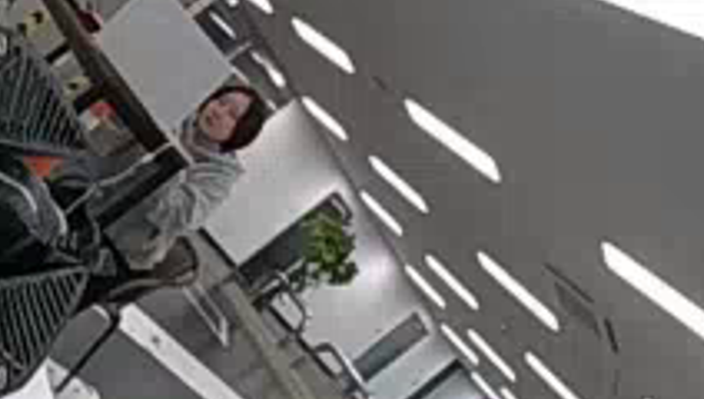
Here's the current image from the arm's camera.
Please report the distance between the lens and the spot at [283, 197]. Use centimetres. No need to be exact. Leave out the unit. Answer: 856
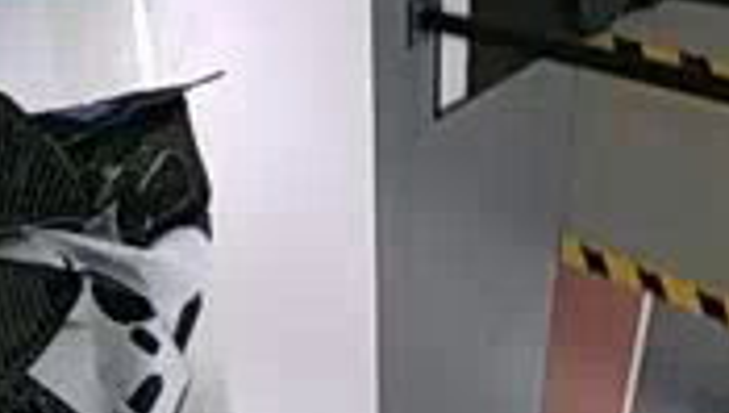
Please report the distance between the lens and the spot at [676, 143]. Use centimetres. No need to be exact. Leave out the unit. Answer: 246
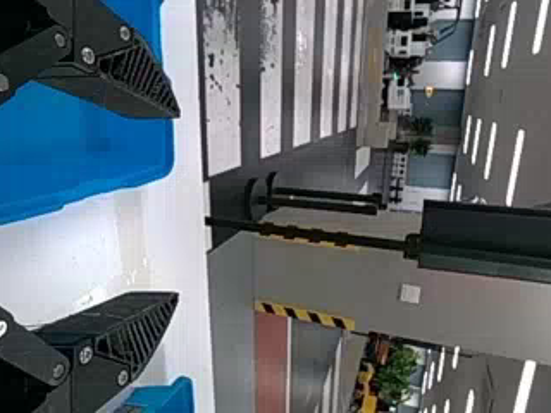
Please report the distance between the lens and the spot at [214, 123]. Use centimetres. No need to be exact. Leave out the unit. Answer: 214
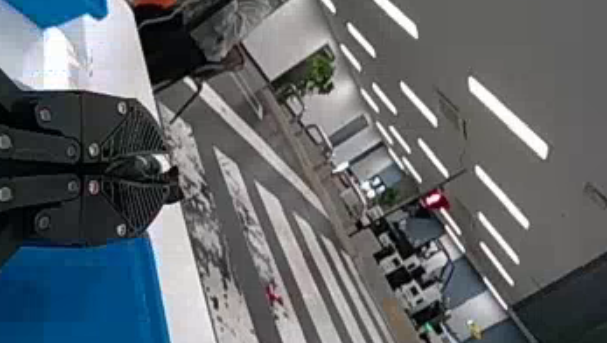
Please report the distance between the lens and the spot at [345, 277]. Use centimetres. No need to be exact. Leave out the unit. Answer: 532
